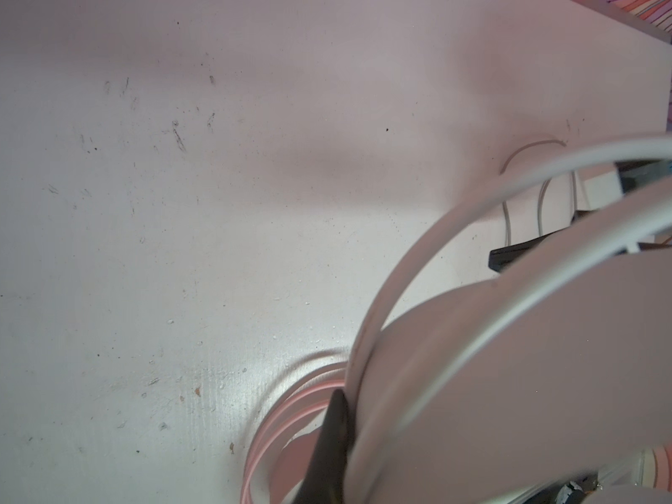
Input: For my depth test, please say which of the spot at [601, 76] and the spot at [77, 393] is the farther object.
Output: The spot at [601, 76]
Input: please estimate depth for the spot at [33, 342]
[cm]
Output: About 21.3 cm
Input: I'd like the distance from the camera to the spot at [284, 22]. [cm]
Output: About 24.5 cm
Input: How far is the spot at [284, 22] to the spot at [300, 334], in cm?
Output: About 26.5 cm
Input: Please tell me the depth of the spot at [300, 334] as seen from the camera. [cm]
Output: About 28.2 cm
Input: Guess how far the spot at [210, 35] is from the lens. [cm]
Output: About 22.7 cm
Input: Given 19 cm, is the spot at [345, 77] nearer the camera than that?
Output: No
